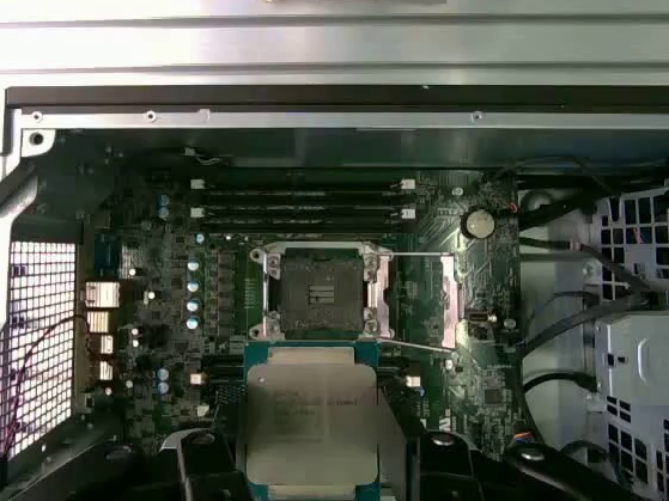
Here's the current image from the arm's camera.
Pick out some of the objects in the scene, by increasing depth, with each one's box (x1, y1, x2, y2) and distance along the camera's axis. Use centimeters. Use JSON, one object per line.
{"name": "black RAM slot", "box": [201, 354, 243, 369], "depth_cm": 33.6}
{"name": "black RAM slot", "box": [203, 366, 244, 380], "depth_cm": 33.6}
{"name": "black RAM slot", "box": [202, 212, 400, 226], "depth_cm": 34.5}
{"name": "green computer motherboard", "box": [91, 164, 522, 458], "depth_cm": 34.5}
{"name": "black RAM slot", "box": [201, 222, 405, 236], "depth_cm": 34.5}
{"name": "black RAM slot", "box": [205, 208, 400, 224], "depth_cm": 34.6}
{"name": "black RAM slot", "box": [203, 179, 403, 195], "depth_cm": 34.7}

